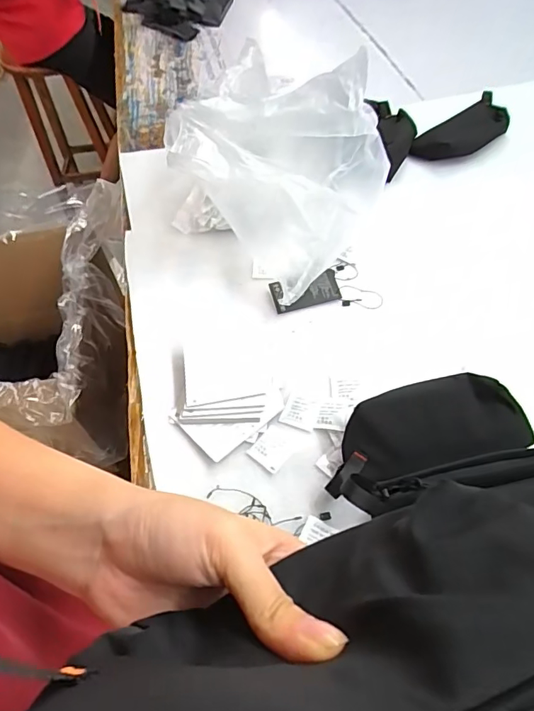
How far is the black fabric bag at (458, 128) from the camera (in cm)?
84.2
